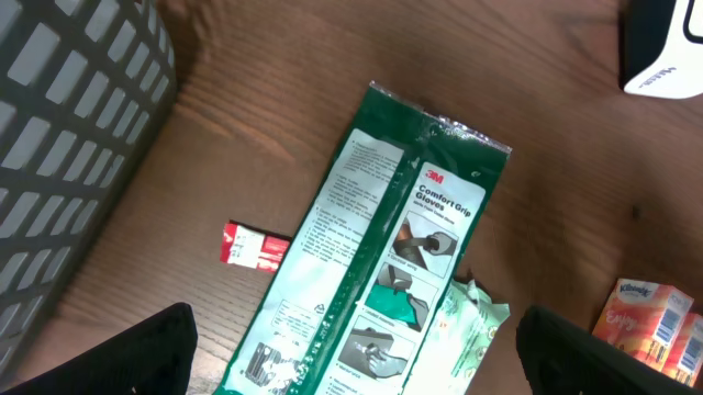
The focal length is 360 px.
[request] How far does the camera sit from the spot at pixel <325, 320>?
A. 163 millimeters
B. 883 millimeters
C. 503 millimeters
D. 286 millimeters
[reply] D. 286 millimeters
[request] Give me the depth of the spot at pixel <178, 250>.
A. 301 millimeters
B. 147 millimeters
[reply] A. 301 millimeters
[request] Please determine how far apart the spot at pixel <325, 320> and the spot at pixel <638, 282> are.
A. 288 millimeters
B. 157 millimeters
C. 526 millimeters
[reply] A. 288 millimeters
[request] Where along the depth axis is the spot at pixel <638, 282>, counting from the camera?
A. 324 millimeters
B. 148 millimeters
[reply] A. 324 millimeters
